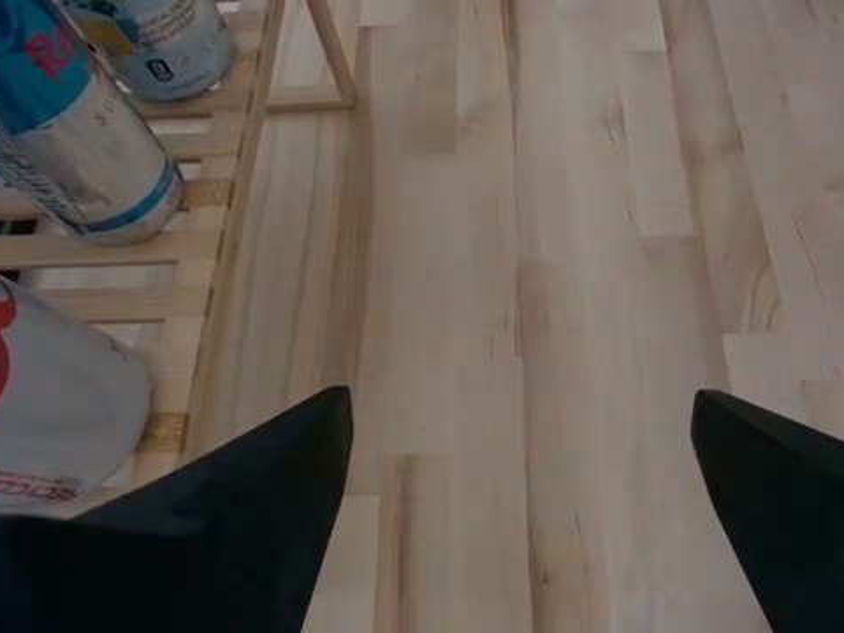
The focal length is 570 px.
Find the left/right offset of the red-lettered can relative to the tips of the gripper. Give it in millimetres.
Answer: Left: 133 millimetres
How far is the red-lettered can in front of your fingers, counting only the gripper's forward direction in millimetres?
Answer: 41 millimetres
